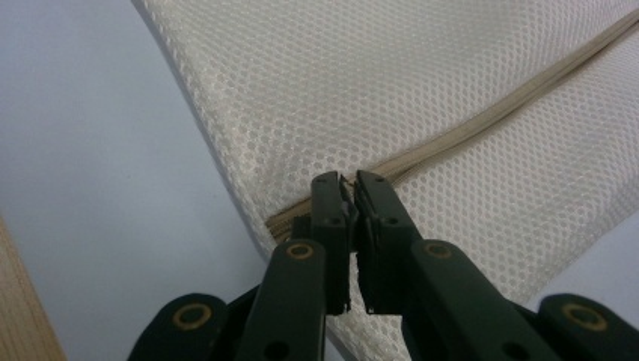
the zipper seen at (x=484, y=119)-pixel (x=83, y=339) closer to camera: pixel (x=83, y=339)
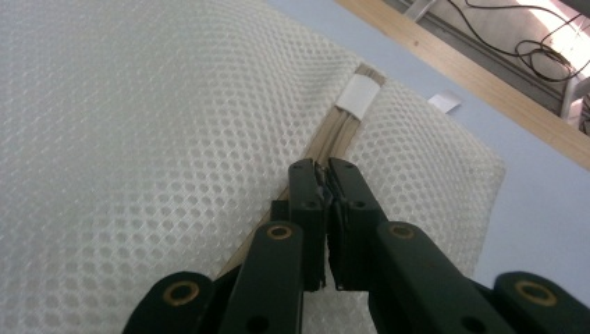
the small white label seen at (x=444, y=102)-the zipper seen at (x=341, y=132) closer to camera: the zipper
